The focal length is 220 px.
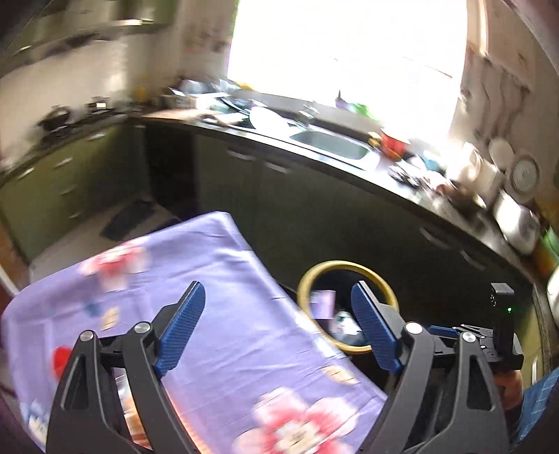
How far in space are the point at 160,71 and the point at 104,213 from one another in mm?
1369

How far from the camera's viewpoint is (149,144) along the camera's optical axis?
1191mm

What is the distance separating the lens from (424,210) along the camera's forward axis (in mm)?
551

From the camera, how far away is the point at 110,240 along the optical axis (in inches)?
48.91

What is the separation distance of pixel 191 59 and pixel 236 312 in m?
1.923

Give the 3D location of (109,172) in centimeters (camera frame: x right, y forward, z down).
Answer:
(-132.7, 127.1, -44.3)

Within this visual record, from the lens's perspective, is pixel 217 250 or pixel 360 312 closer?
pixel 360 312

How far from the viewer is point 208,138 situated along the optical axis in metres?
0.887

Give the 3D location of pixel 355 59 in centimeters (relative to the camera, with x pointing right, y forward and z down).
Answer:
(43.4, 86.4, -94.8)

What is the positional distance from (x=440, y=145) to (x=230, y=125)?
1.068 metres

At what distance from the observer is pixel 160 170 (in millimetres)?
1261

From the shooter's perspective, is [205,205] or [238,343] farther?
[205,205]

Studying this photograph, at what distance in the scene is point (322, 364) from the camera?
0.271 meters

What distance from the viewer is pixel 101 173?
1.205 m

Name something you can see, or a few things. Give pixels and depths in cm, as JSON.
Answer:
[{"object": "dark curved counter", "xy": [401, 188], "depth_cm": 61.7}, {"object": "sink", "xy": [332, 147], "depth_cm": 98.2}, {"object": "bin", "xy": [349, 265], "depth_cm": 50.1}, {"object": "box", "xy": [323, 304], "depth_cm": 44.1}, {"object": "purple flowered tablecloth", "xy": [227, 262], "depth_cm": 39.8}]

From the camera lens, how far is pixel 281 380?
24.7cm

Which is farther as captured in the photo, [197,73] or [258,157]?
[197,73]

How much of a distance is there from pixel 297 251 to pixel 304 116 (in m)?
0.668
